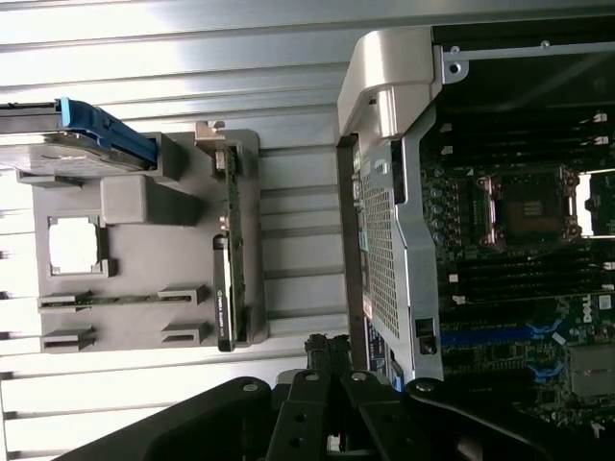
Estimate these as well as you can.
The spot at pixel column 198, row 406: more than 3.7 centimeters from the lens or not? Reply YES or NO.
YES
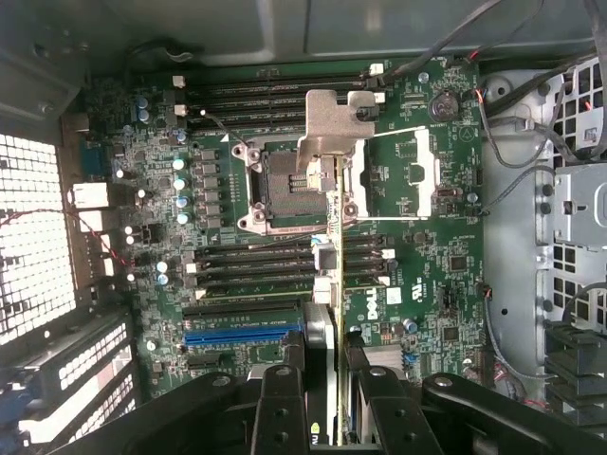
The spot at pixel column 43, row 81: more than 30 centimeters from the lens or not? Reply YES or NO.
NO
